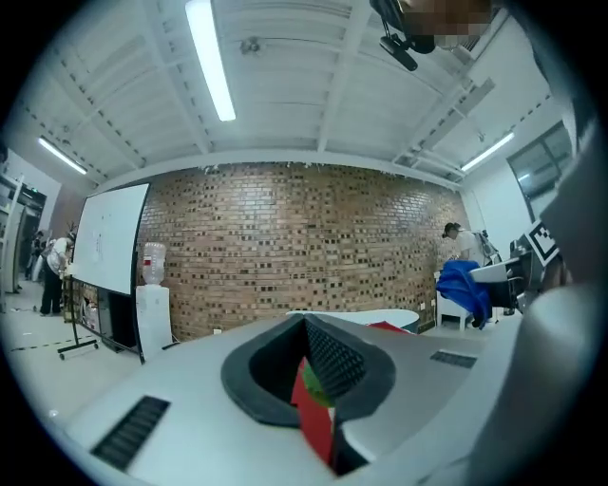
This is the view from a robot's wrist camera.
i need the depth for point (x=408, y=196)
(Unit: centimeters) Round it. 211 cm
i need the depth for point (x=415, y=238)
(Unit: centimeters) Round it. 193 cm
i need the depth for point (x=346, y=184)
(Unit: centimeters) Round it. 197 cm
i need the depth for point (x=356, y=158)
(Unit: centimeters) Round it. 214 cm
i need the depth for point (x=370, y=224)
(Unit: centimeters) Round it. 186 cm
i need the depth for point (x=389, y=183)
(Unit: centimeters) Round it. 211 cm
